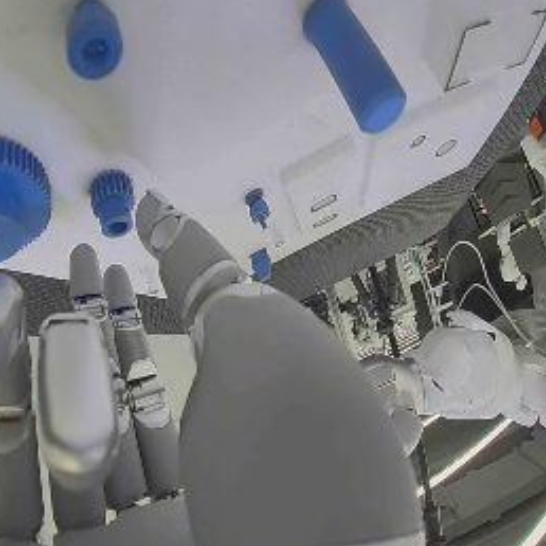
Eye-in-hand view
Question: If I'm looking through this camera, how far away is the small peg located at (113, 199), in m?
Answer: About 0.117 m.

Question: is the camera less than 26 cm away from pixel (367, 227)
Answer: No.

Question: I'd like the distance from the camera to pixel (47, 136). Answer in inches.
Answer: About 3.3 in.

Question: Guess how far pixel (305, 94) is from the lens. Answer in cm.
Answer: About 11.8 cm.

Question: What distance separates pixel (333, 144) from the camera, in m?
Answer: About 0.188 m.

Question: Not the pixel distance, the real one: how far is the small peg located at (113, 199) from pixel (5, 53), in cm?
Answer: About 7.3 cm.

